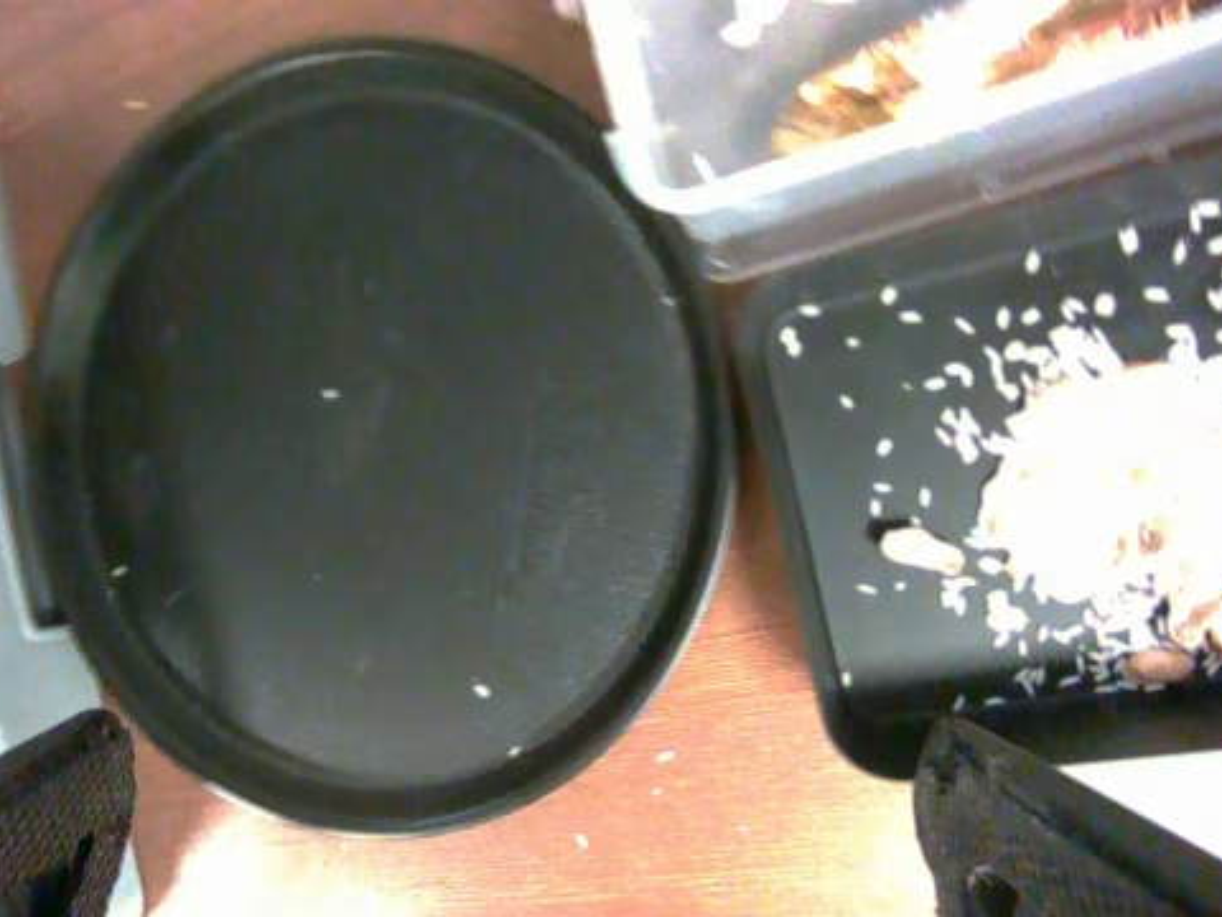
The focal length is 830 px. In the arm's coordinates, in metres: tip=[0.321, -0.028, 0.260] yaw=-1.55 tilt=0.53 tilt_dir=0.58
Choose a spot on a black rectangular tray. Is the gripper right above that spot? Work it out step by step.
Black rectangular tray: pixel (902, 658)
Spot straight below the gripper: (703, 554)
Error right in the image ≈ 0.075 m
Error up in the image ≈ -0.040 m
Image right, in the arm's axes = (cos(yaw), sin(yaw)) = (cos(-1.55), sin(-1.55)) = (0.021, -1.000)
Image up, in the arm's axes = (-sin(yaw), cos(yaw)) = (1.000, 0.021)
Move = error right × image right + error up × image up = 0.075 × (0.021, -1.000) + (-0.040) × (1.000, 0.021) = (-0.038, -0.076) m
Target = tip + move = (0.321, -0.028) + (-0.038, -0.076) = (0.283, -0.104) m
Distance to move = √((-0.038)² + (-0.076)²) = 0.085 m
Lined up (within 0.02 m)? 0.085 ≥ 0.02, so no
